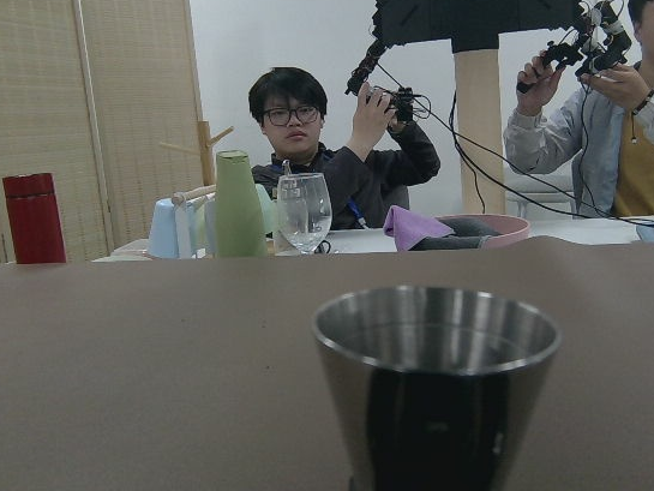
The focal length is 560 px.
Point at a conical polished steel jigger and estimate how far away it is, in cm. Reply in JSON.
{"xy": [409, 430], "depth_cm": 15.9}
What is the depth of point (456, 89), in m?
1.208
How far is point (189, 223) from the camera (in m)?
0.857
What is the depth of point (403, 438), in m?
0.162
